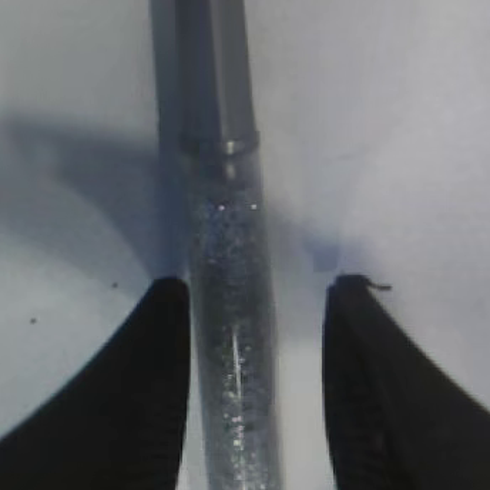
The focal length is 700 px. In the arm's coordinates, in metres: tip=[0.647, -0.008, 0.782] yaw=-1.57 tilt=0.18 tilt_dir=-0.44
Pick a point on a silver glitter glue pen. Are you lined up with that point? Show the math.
Silver glitter glue pen: at (218, 144)
Where the gripper would land: (256, 314)
Error right in the picture ≈ -0.007 m
Error up in the picture ≈ 0.031 m
Picture right, in the arm's axes = (cos(yaw), sin(yaw)) = (cos(-1.57), sin(-1.57)) = (0.001, -1.000)
Picture up, in the arm's axes = (-sin(yaw), cos(yaw)) = (1.000, 0.001)
Move = error right * picture right + error up * picture up = -0.007 * (0.001, -1.000) + 0.031 * (1.000, 0.001) = (0.031, 0.007) m
Target = tip + move = (0.647, -0.008) + (0.031, 0.007) = (0.678, -0.001) m
Length of the move = sqrt(0.031^2 + 0.007^2) = 0.032 m
Lined up (within 0.02 m)? 0.032 >= 0.02, so no
